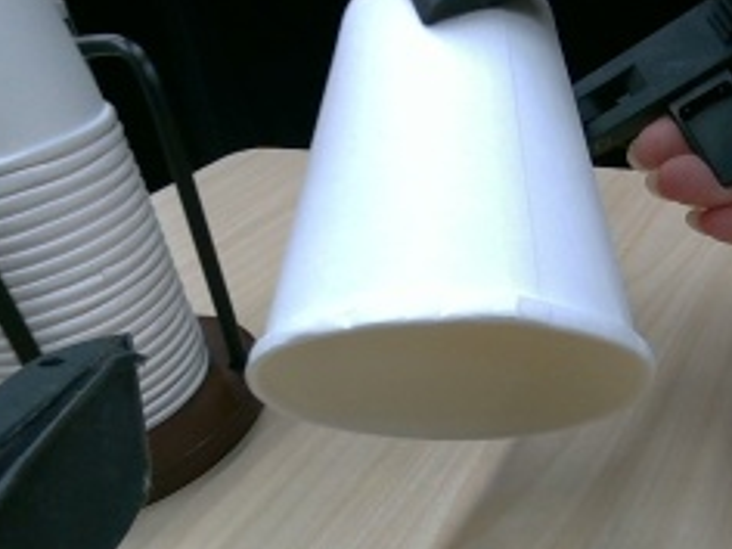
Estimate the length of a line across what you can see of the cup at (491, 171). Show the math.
Actual size ≈ 9.4 cm
Edge pixels: (436, 438), (527, 1)
Size in the image = √((527 - 436)² + (438 - 1)²) = 446 px
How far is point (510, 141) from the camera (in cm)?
11.7
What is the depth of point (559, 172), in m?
0.119
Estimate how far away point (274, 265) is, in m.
0.342
